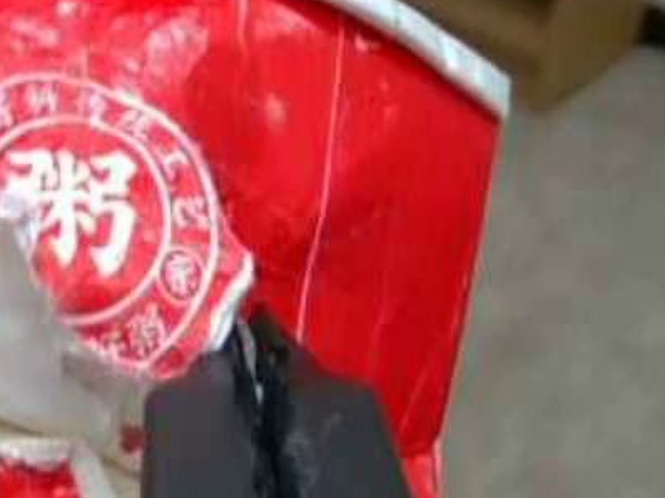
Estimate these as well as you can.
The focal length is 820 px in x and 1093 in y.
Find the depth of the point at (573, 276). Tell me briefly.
The camera is 0.907 metres from the point at (573, 276).

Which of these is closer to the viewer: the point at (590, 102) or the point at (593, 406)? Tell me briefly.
The point at (593, 406) sits closer.

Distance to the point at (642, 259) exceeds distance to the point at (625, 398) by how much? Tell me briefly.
It's 0.171 metres farther away.

